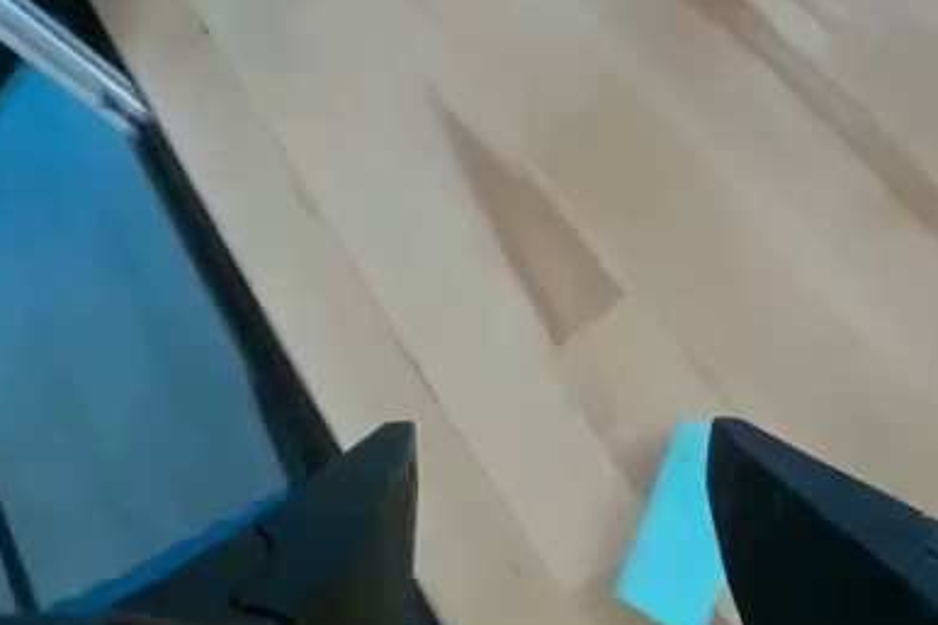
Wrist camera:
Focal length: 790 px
how far left or right do the fingers have to go to be in line with the black frame rail at column 261, row 341
Give it in mm.
118 to the left
In gripper terms, how much left/right and up/down until the tool tip points at the block at column 669, row 536 (mm)?
43 to the right, then 95 down
How far past the fingertips, in the pointing direction, is the black frame rail at column 261, row 341 (mm)? Digits only.
234
